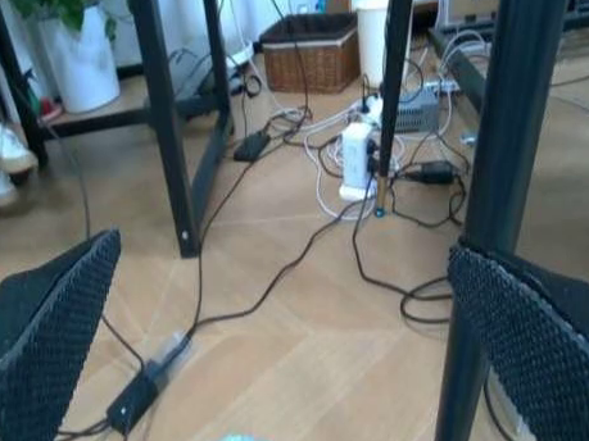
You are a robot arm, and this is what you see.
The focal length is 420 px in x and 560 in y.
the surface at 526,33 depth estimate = 33.7 centimetres
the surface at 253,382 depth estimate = 82.0 centimetres
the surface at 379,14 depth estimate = 178.1 centimetres
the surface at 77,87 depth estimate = 223.6 centimetres
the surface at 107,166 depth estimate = 170.5 centimetres
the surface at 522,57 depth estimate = 34.2 centimetres
